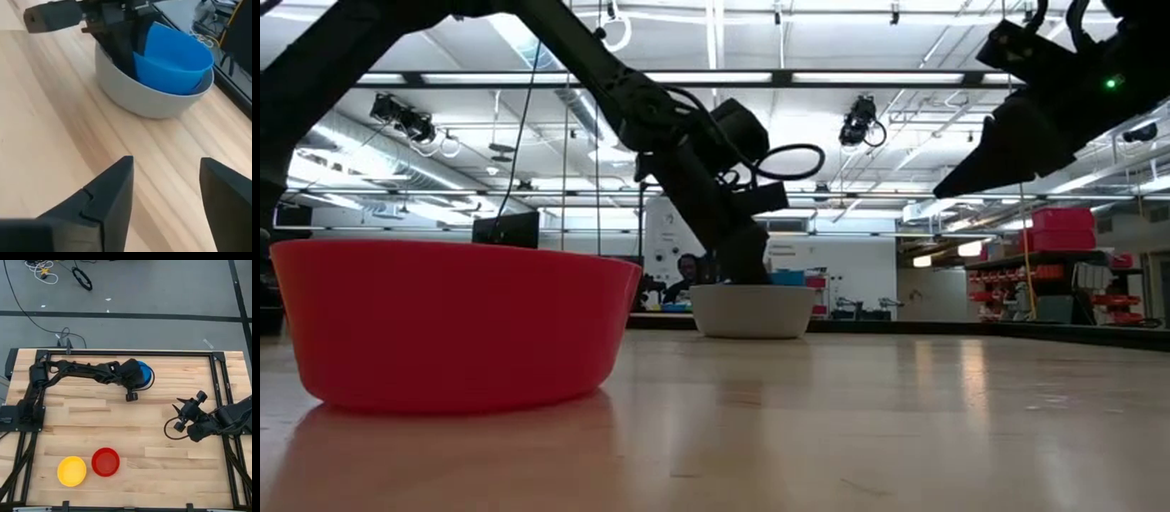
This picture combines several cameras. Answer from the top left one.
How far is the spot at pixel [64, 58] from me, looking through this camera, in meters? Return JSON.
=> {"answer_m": 0.370}
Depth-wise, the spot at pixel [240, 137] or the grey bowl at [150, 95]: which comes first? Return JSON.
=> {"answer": "grey bowl at [150, 95]"}
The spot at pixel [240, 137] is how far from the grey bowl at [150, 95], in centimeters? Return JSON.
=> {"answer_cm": 17.3}
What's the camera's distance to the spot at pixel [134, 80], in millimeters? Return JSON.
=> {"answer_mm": 286}
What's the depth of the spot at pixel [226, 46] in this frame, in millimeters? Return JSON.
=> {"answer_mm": 2327}
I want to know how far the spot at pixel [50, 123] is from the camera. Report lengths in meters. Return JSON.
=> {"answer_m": 0.292}
